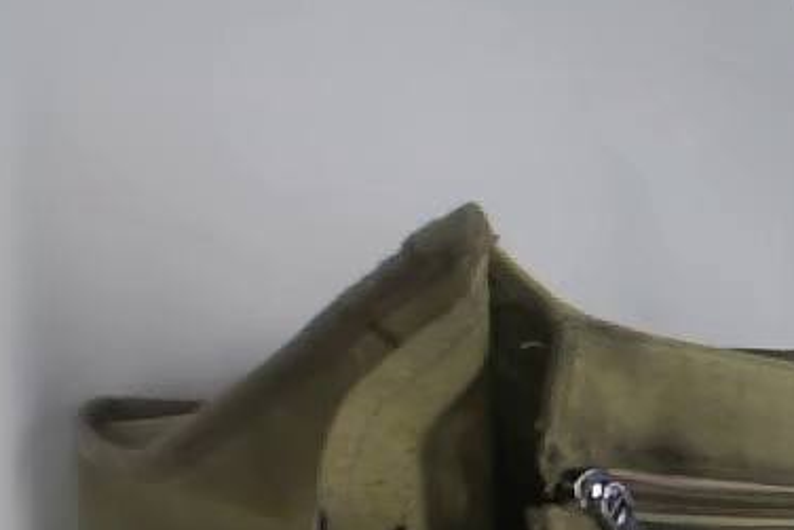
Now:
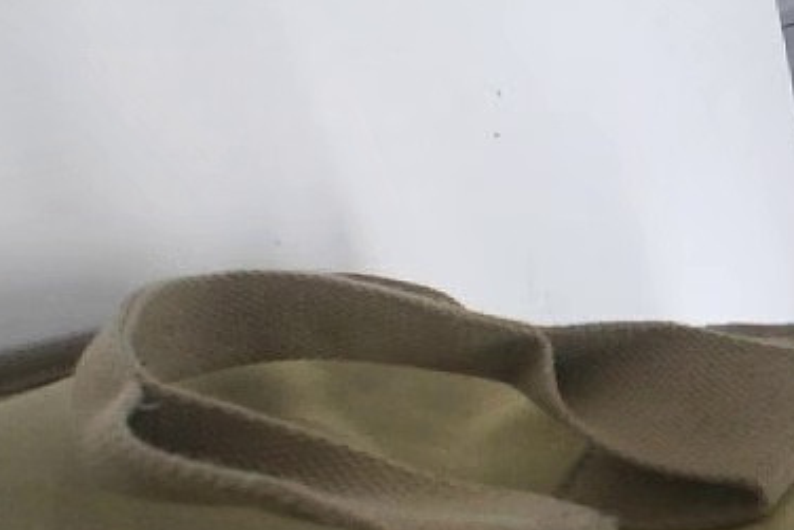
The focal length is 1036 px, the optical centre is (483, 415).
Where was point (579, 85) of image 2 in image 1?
[705, 302]
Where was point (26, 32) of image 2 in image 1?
[344, 206]
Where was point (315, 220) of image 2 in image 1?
hidden
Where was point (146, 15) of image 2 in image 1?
[411, 209]
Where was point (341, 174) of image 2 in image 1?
hidden
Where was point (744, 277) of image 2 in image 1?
out of view
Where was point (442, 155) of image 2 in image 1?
hidden
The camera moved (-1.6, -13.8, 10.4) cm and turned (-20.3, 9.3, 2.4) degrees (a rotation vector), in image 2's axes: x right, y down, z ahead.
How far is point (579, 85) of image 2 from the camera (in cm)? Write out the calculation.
In image 1: (705, 302)
Lens distortion: small
Without the rotation = (705, 302) rotated by (20.3, -9.3, -2.4) degrees = (533, -102)
Disparity in y = -102 − 85 = -187 px
Pixels from centre = -102 − 415 = -517 px
Depth = (focal length × move down − pixels from centre × move ahead) ÷ disparity = (1036 × (-13.8) − (-517) × 10.4) ÷ (-187) = (-14296.8 − (-5376.8)) ÷ (-187) = -8920 ÷ (-187) = 47.7 cm
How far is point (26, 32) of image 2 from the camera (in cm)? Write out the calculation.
In image 1: (344, 206)
Lens distortion: small
Without the rotation = (344, 206) rotated by (20.3, -9.3, -2.4) degrees = (110, -233)
Disparity in y = -233 − 32 = -265 px
Pixels from centre = -233 − 415 = -648 px
Depth = (focal length × move down − pixels from centre × move ahead) ÷ disparity = (1036 × (-13.8) − (-648) × 10.4) ÷ (-265) = (-14296.8 − (-6739.2)) ÷ (-265) = -7557.6 ÷ (-265) = 28.5 cm
